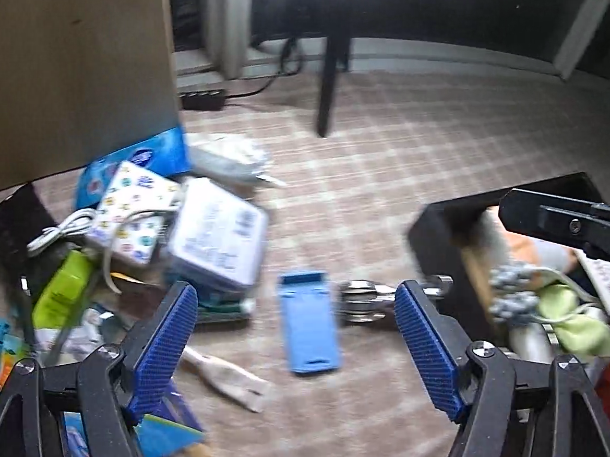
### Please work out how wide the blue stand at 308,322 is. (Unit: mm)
39 mm

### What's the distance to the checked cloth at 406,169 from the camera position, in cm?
32.9 cm

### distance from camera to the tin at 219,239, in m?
0.227 m

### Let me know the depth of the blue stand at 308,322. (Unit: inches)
8.8 in

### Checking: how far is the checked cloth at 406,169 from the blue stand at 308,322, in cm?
19.5 cm

